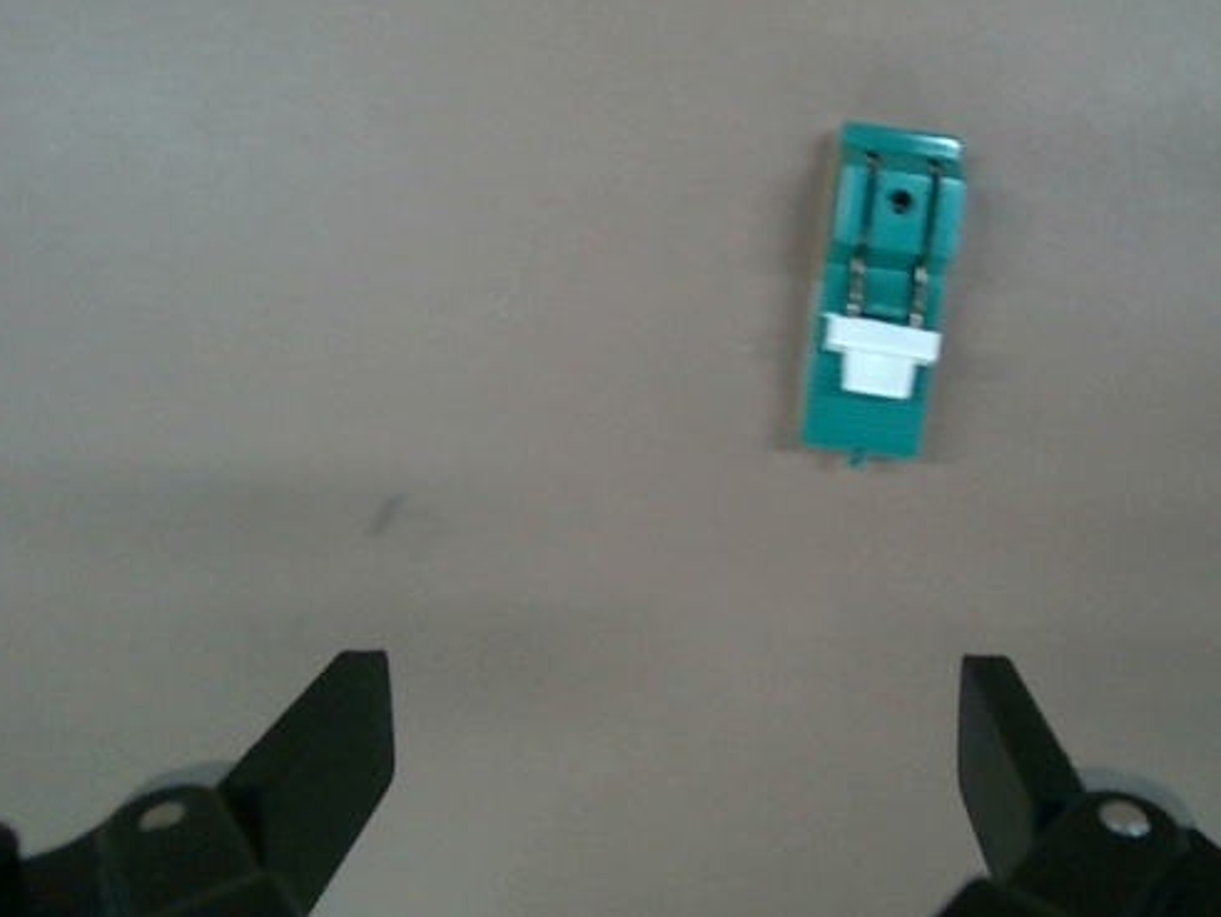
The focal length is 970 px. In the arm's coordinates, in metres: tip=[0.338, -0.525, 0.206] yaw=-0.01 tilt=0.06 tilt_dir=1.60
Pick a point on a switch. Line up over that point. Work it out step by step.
Switch: at (883, 290)
Where the gripper would land: (712, 489)
Offset right in the image ≈ 0.061 m
Offset up in the image ≈ 0.076 m
Image right, in the arm's axes = (cos(yaw), sin(yaw)) = (cos(-0.01), sin(-0.01)) = (1.000, -0.010)
Image up, in the arm's axes = (-sin(yaw), cos(yaw)) = (0.010, 1.000)
Move = offset right * image right + offset up * image up = 0.061 * (1.000, -0.010) + 0.076 * (0.010, 1.000) = (0.062, 0.075) m
New position = tip + move = (0.338, -0.525) + (0.062, 0.075) = (0.400, -0.450) m
Length of the move = sqrt(0.062^2 + 0.075^2) = 0.097 m
Lined up to begin with (within 0.02 m)? 0.097 >= 0.02, so no
